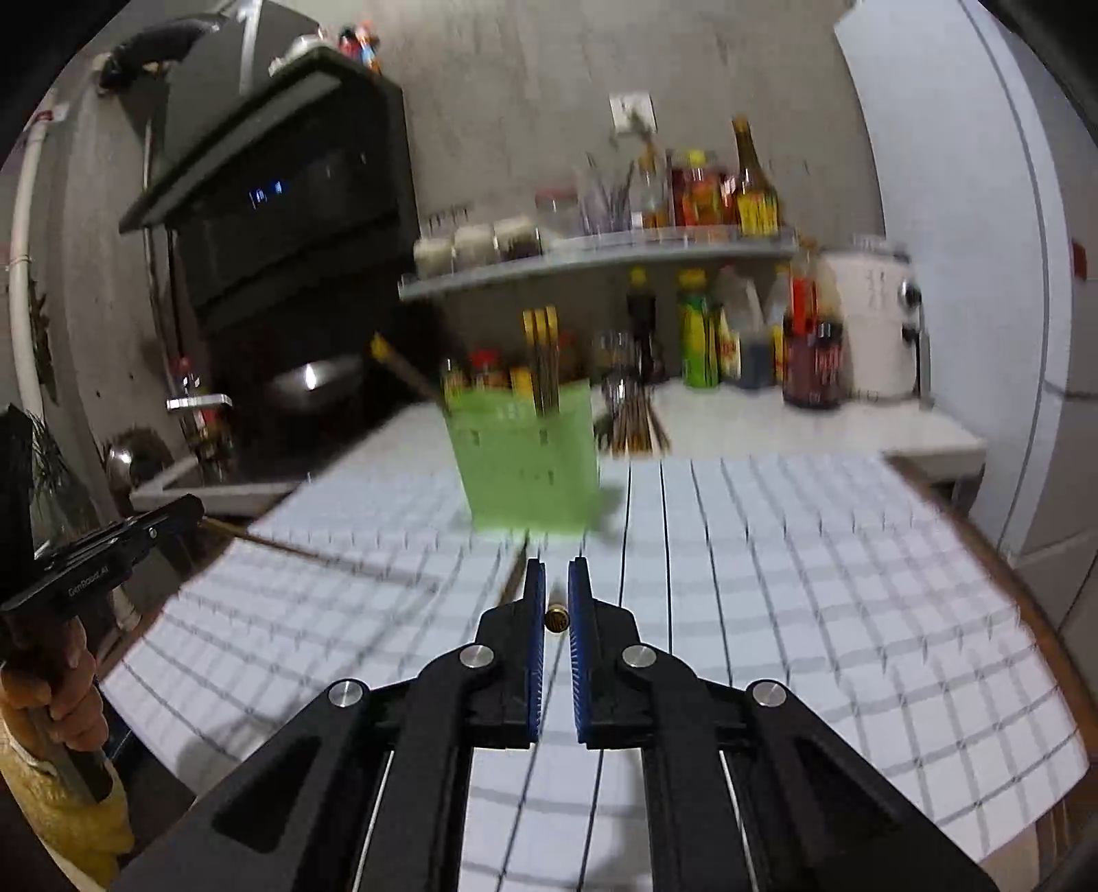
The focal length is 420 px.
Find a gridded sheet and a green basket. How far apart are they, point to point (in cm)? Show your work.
Gridded sheet: pixel (814, 574), depth ≈ 30.0 cm
Green basket: pixel (528, 468), depth ≈ 40.3 cm
Difference across the image ≈ 26.0 cm
Depth difference = 40.3 − 30.0 = 10.3 cm
Distance = √(difference across the image² + depth difference²) = √(26.0² + 10.3²) = 28.0 cm
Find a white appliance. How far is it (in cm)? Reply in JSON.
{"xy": [867, 280], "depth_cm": 53.3}
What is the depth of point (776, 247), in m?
0.616
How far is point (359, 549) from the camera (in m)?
0.440
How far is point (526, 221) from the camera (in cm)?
72.3
